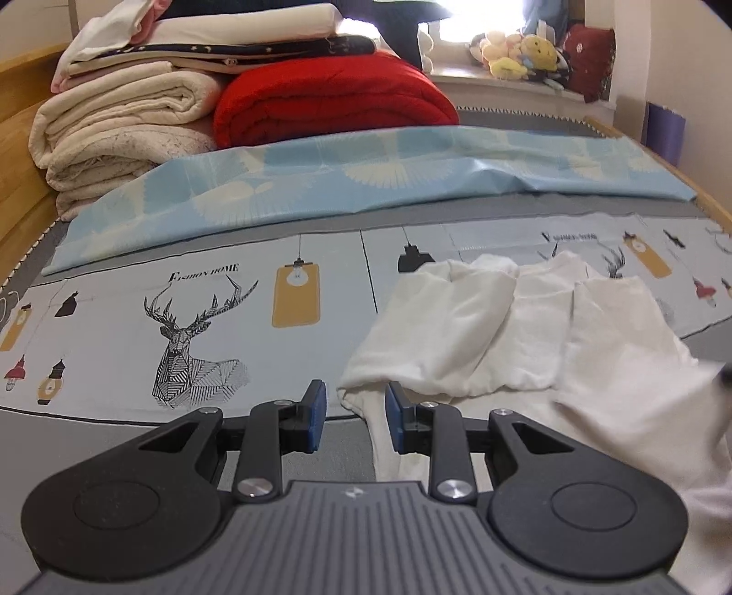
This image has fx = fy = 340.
[INFO] can see the printed bedsheet: YES
